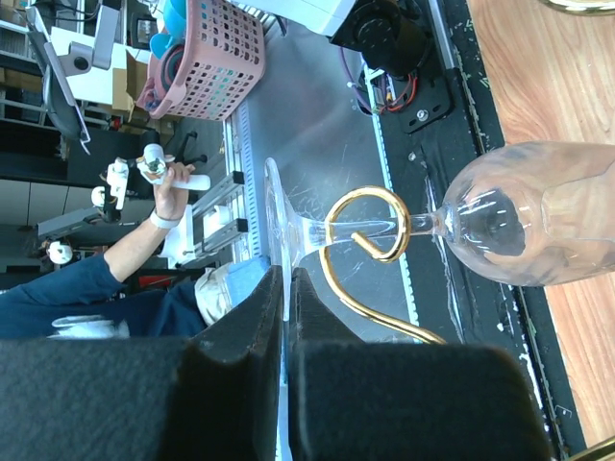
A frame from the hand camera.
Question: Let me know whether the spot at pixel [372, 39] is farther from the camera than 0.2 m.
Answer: Yes

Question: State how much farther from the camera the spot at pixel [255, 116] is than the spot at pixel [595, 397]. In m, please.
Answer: The spot at pixel [255, 116] sits 0.50 m further back.

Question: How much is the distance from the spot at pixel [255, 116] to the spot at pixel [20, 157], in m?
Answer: Approximately 3.73 m.

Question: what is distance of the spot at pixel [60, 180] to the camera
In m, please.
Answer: Close to 3.57 m.

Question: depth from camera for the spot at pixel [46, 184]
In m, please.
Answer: It's about 3.56 m away.

